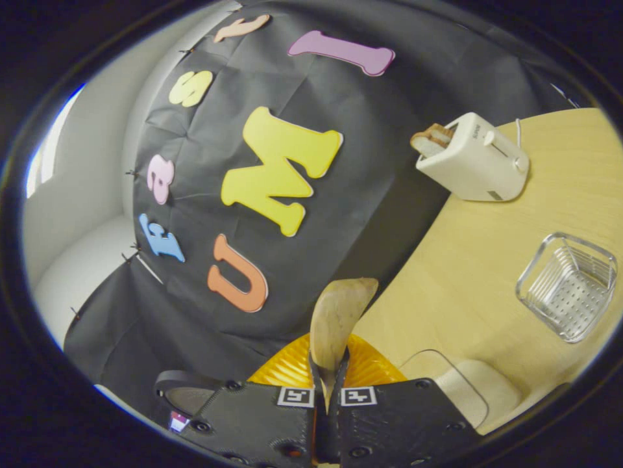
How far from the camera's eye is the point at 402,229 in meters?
0.572

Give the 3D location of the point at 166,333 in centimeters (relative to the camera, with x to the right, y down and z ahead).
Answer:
(-81.5, 58.3, 83.2)

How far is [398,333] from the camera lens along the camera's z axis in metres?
0.422

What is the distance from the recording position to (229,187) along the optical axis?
65.2 centimetres

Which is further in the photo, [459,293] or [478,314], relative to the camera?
[459,293]

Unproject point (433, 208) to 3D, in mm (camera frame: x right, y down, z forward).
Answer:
(346, -89, 534)

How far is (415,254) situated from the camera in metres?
0.585

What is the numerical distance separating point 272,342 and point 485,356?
92.6cm

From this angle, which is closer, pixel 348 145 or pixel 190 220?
pixel 348 145

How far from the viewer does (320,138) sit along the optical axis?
527mm

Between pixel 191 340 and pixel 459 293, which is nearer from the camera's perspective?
pixel 459 293

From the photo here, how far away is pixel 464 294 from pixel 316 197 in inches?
18.17

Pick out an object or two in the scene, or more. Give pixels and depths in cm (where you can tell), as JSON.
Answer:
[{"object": "spoon", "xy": [337, 318], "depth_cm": 9.4}, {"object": "rice container", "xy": [464, 383]}]

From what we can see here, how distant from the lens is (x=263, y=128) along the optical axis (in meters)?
0.551

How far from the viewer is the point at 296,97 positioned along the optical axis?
490 millimetres

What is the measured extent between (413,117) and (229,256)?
31.51 inches

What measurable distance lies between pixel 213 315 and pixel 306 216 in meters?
0.746

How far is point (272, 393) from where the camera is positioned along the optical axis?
0.058 meters
